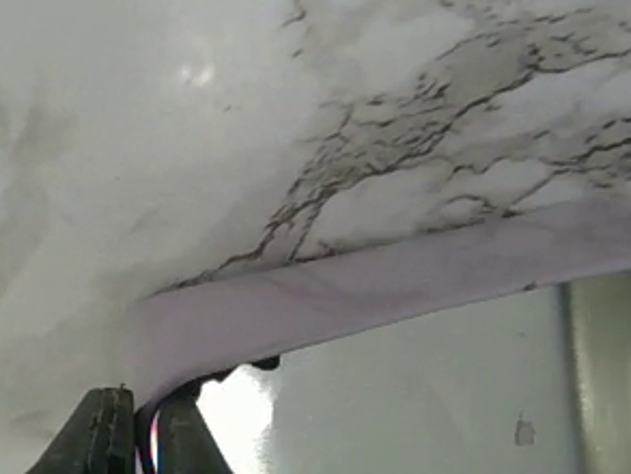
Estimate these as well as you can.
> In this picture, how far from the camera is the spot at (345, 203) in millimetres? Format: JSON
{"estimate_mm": 197}
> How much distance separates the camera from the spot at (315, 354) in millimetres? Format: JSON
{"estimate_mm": 196}
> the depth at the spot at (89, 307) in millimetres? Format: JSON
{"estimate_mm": 188}
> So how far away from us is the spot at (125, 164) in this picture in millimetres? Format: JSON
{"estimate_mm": 185}
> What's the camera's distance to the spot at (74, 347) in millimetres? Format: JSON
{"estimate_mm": 188}
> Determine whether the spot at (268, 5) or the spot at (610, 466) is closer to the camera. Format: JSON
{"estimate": "spot at (268, 5)"}
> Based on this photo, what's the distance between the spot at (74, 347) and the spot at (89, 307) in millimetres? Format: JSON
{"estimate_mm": 9}
